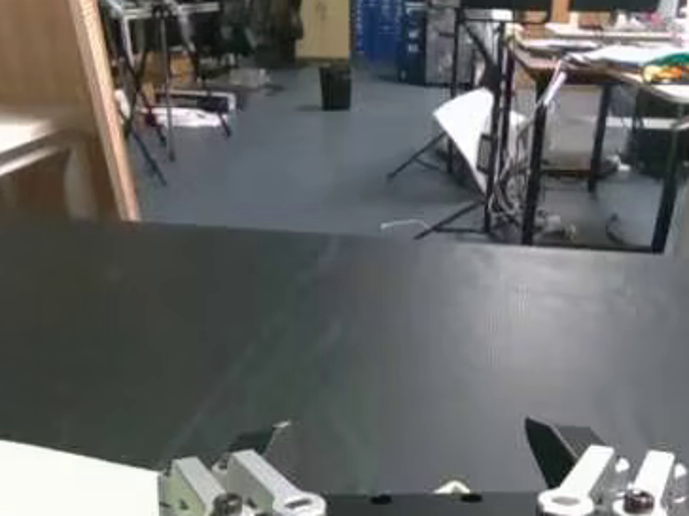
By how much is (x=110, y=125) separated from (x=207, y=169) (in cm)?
268.7

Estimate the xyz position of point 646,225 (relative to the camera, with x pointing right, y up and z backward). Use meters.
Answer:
(1.400, 0.148, -2.806)

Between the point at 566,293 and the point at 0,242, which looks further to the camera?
the point at 0,242

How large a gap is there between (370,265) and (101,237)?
27.8 centimetres

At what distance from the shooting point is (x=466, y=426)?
36.2 centimetres

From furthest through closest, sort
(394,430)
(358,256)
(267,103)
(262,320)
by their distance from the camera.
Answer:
(267,103) > (358,256) > (262,320) > (394,430)

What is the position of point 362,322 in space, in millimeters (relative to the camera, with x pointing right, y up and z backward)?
(14, -49, -473)

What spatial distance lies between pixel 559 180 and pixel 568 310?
125.25 inches

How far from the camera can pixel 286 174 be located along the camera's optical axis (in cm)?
365.0

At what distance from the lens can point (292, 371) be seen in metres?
0.420

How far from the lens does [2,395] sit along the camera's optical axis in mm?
406

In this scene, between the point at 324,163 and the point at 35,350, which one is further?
the point at 324,163

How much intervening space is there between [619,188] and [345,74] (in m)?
2.752

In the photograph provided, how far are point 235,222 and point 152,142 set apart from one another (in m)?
1.667

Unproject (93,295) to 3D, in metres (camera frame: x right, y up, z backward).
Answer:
(-0.206, -0.032, -0.526)

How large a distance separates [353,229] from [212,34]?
4.213 meters

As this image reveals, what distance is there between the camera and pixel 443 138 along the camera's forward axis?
407.6 cm

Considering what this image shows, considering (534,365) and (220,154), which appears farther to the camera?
(220,154)

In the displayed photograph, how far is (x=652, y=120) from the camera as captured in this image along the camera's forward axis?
11.763ft

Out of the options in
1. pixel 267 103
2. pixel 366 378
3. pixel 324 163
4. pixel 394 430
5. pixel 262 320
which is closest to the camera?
pixel 394 430

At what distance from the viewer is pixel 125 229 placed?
0.653 meters

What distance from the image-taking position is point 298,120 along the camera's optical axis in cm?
492.9

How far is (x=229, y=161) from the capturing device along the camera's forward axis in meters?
3.907
